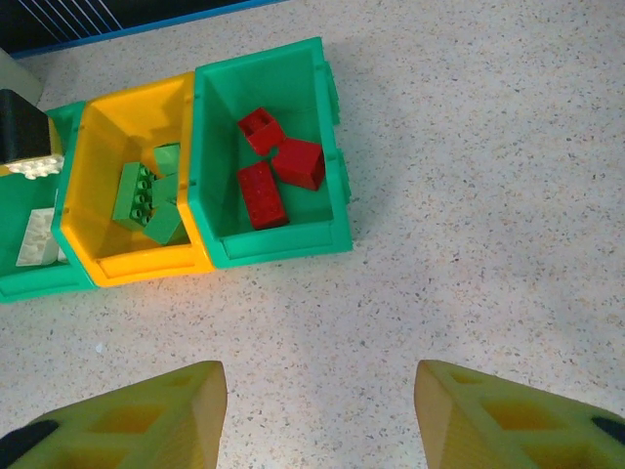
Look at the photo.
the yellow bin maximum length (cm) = 18.1
